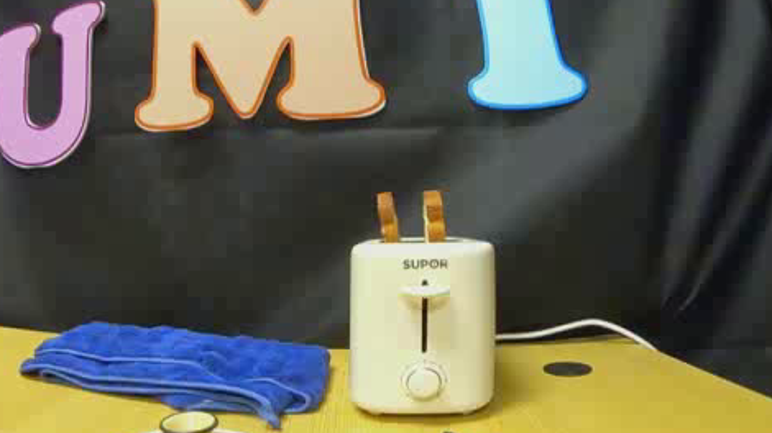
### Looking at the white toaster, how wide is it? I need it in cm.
12.9 cm.

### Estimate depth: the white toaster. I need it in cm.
44.9 cm.

